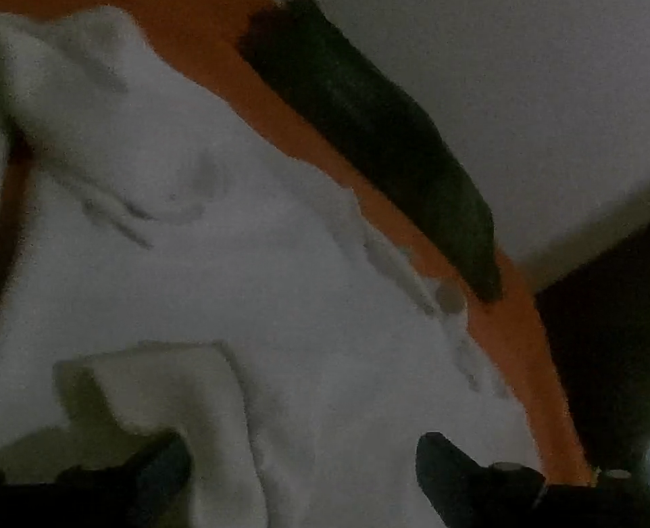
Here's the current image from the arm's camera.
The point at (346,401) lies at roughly 0.288 meters from the camera.
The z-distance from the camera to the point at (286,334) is 0.273 meters.
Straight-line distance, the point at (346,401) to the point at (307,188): 0.175 meters.
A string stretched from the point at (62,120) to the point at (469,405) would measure 0.404 meters.
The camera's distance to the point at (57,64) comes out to 0.186 meters.
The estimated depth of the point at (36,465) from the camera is 0.128 meters.
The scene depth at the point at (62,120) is 0.185 meters.
